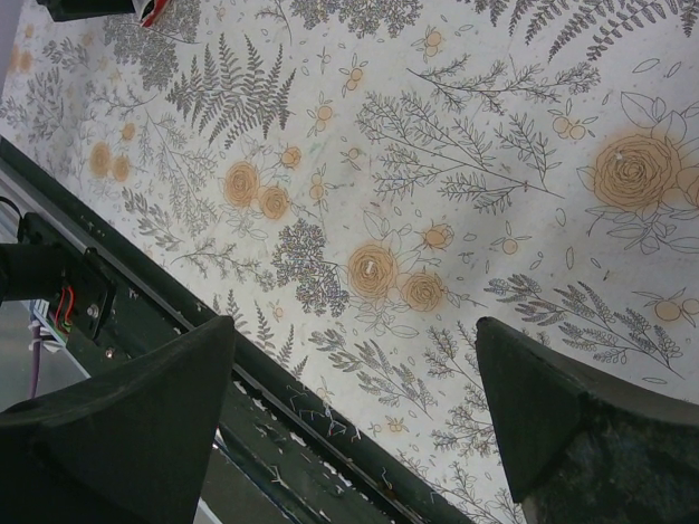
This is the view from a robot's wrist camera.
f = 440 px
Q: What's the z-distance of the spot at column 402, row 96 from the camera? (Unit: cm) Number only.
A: 30.7
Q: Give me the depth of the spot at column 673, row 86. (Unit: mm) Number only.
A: 229
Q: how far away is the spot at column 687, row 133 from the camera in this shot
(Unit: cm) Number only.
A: 22.5
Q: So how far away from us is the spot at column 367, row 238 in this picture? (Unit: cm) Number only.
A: 31.9
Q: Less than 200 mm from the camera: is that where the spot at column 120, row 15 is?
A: No.
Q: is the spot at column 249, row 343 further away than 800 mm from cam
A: No.
